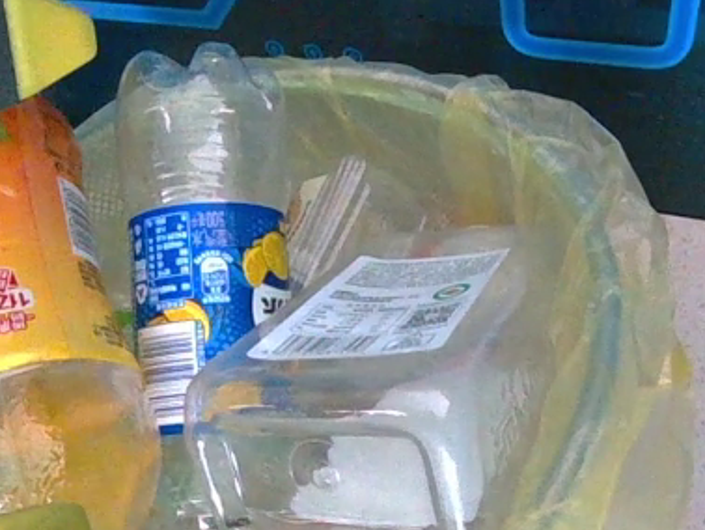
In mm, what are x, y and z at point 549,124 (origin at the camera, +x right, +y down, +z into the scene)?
(73, -53, 266)

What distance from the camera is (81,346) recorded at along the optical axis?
9.05 inches

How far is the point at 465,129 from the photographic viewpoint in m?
0.30

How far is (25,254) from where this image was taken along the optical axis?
0.779 ft

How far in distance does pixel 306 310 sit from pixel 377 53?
1.248ft

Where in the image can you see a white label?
[385,308]

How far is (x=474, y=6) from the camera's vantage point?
1.687 ft

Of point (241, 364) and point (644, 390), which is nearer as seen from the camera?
point (644, 390)

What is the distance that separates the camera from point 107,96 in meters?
0.78

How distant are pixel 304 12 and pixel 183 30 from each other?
13.2cm

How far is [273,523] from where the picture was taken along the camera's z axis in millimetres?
226

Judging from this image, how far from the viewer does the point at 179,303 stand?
251 millimetres

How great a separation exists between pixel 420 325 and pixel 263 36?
1.507ft

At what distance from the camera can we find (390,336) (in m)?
0.22

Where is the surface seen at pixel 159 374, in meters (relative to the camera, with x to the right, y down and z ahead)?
(-0.062, 0.036, 0.247)

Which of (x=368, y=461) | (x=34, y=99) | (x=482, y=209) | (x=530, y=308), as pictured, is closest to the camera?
(x=368, y=461)

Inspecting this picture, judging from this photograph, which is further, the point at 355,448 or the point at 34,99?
the point at 34,99

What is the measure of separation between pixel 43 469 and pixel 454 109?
196mm
